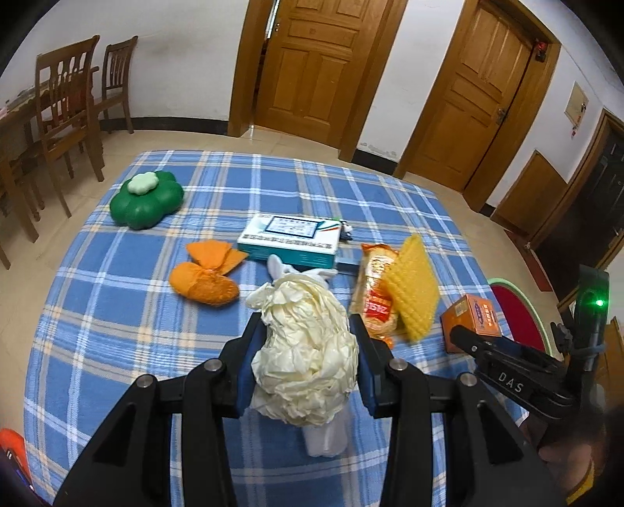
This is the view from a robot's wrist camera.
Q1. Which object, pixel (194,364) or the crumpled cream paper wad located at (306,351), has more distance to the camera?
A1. Pixel (194,364)

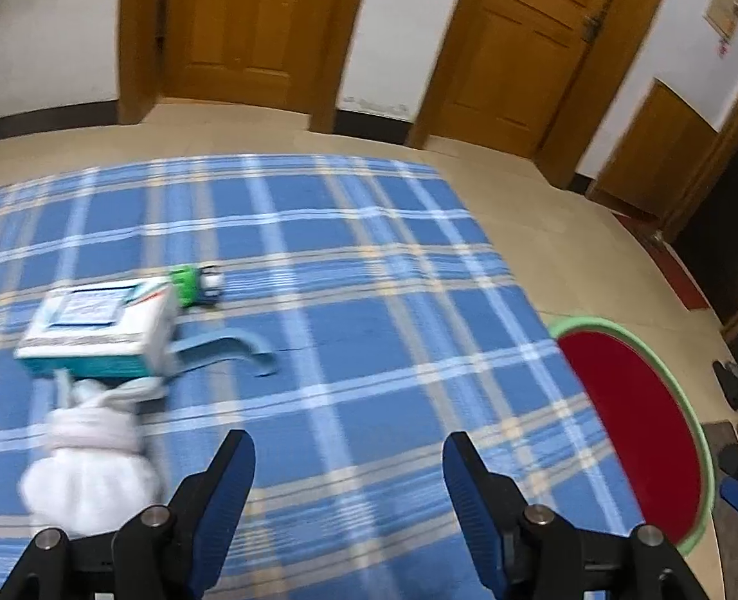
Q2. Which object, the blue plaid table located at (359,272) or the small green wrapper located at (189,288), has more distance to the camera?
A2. The blue plaid table

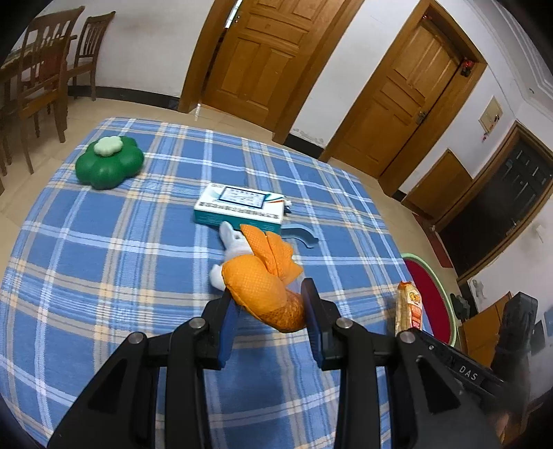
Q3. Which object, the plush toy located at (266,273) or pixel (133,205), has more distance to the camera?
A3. Pixel (133,205)

